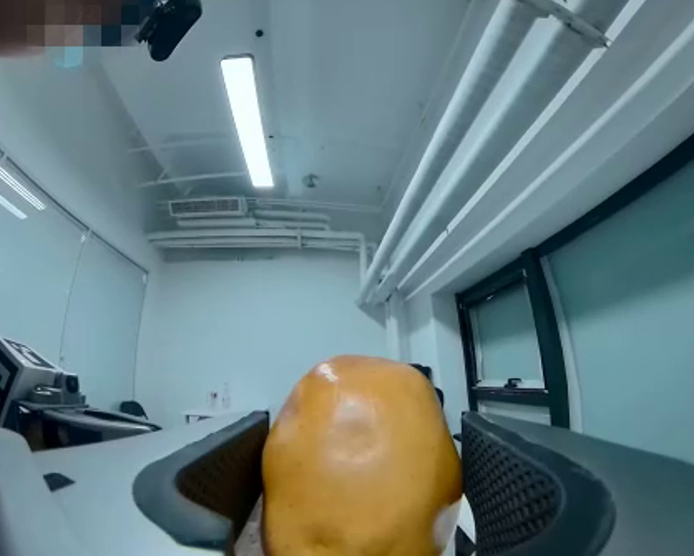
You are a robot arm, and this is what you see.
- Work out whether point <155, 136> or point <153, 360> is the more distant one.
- Between point <155, 136> and point <153, 360>, the object deeper in the scene is point <153, 360>.
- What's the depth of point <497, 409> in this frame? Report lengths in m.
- Measured from the camera, point <497, 409> is 1.6 m away.
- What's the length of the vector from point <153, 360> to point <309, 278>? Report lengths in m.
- The direct distance between point <153, 360> and point <309, 278> works out to 2.3 m.
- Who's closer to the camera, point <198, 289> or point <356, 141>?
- When point <198, 289> and point <356, 141> are compared by distance to the camera, the closer is point <356, 141>.
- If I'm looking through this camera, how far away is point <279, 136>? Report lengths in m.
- Measured from the camera, point <279, 136> is 2.4 m away.
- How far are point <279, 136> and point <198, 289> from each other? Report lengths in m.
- Measured in 3D, the distance from point <279, 136> to point <198, 289> is 2.2 m.
